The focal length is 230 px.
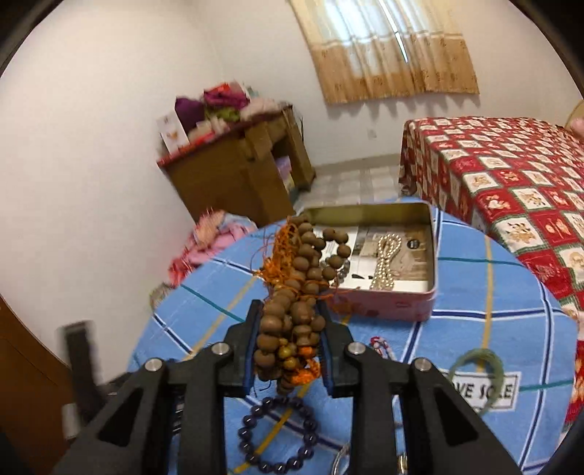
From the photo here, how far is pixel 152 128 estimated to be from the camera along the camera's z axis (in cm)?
108.5

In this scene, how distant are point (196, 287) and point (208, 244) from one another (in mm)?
835

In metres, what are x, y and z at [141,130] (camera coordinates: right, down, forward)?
(-0.878, -0.723, 1.013)

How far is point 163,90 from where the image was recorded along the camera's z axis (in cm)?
111.5

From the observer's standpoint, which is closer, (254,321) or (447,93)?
(254,321)

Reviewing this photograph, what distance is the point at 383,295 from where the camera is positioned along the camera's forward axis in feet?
0.61

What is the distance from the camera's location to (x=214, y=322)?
289 millimetres

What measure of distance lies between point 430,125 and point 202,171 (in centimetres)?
121.2

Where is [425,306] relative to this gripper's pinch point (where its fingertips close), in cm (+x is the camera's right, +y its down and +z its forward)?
(12.7, 1.6, 4.3)

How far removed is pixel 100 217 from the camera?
0.83 metres

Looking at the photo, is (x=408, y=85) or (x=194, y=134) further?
(x=408, y=85)

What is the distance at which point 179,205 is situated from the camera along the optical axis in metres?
1.32

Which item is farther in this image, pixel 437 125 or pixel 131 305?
pixel 131 305

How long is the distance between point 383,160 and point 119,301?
2325mm

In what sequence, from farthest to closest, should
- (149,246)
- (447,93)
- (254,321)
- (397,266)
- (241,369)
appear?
(447,93) → (149,246) → (397,266) → (254,321) → (241,369)

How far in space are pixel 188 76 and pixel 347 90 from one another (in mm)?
1340

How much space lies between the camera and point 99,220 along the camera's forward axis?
820 millimetres

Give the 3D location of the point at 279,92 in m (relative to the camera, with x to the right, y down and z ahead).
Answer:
(-0.057, -1.452, 1.709)

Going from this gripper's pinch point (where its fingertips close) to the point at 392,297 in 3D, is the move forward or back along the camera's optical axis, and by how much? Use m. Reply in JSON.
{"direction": "forward", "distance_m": 0.054}

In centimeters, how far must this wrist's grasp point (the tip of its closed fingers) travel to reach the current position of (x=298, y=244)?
4.0

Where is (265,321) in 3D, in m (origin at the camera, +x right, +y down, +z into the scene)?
(-0.008, 0.031, 0.092)

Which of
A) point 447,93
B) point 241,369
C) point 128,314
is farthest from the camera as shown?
point 447,93

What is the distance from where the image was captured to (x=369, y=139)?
1805 millimetres

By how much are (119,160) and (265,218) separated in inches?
36.63

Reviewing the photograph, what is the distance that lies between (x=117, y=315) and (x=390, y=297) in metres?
1.21

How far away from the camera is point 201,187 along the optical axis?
1241 millimetres

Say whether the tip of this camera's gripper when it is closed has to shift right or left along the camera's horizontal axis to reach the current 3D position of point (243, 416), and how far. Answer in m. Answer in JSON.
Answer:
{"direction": "left", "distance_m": 0.042}
